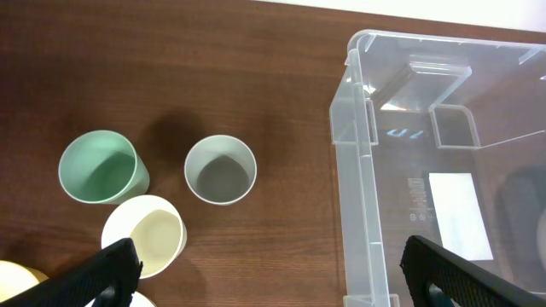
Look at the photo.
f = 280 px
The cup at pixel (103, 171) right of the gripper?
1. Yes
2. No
2
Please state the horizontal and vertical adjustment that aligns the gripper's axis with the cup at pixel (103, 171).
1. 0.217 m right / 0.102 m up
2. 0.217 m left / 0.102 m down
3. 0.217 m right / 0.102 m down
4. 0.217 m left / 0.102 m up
2
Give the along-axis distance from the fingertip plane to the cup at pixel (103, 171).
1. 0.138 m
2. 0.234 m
2
